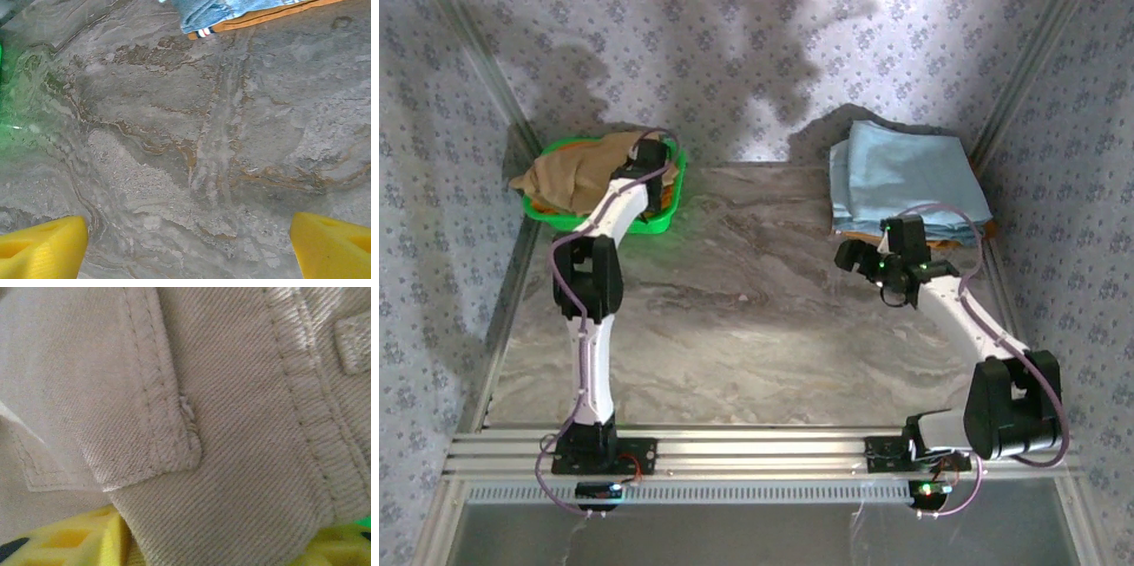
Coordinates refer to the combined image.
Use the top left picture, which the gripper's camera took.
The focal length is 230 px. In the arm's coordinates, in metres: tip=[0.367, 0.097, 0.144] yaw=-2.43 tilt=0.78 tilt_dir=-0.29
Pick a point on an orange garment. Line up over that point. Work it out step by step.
Orange garment: pixel (273, 14)
Where the gripper would land: (254, 202)
Error right in the image: about 0.033 m
Error up in the image: about 0.167 m
Image right, in the arm's axes = (cos(yaw), sin(yaw)) = (cos(-2.43), sin(-2.43)) = (-0.757, -0.653)
Image up, in the arm's axes = (-sin(yaw), cos(yaw)) = (0.653, -0.757)
Move = error right * image right + error up * image up = 0.033 * (-0.757, -0.653) + 0.167 * (0.653, -0.757) = (0.084, -0.148) m
Goal = tip + move = (0.367, 0.097) + (0.084, -0.148) = (0.451, -0.051) m
Length of the move = sqrt(0.084^2 + (-0.148)^2) = 0.170 m
Already lined up (within 0.02 m)? 0.170 >= 0.02, so no
